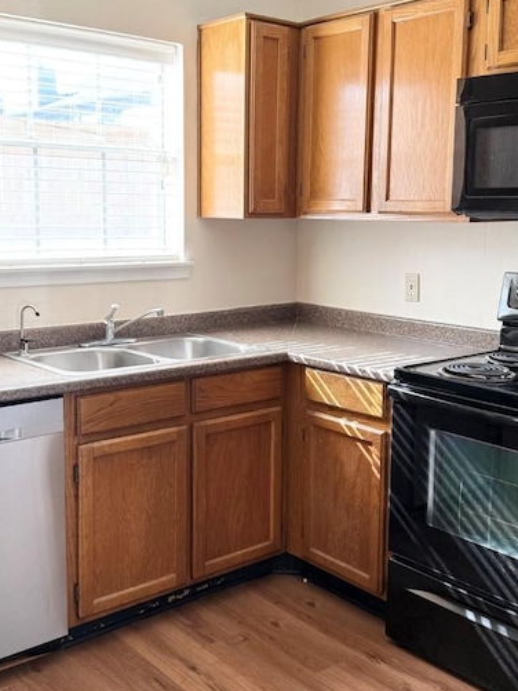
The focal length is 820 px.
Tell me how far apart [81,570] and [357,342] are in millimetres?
1373

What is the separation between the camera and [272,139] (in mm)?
3292

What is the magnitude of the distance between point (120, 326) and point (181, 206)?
1.92 ft

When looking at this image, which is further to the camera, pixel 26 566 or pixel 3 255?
pixel 3 255

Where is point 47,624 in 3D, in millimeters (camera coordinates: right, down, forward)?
(-660, 866, 2584)

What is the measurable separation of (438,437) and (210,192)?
1.47 m

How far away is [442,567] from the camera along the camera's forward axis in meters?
2.57

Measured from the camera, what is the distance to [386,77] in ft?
9.78

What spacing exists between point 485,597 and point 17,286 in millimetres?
1881

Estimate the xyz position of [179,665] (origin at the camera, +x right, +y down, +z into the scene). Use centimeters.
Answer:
(-25, 100, 262)

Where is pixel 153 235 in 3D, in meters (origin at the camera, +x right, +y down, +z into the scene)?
(-0.44, -0.46, 3.41)

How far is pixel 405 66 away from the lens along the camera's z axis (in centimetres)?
292

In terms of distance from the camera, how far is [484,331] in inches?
124

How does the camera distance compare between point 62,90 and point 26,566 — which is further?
point 62,90

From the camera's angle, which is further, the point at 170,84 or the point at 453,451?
the point at 170,84

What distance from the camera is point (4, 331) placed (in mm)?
2952

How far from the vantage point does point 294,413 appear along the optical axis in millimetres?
3121

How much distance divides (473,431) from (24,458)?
4.36ft

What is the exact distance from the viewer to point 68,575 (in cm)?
261

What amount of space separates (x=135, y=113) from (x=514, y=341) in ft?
5.60

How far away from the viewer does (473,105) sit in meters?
2.65
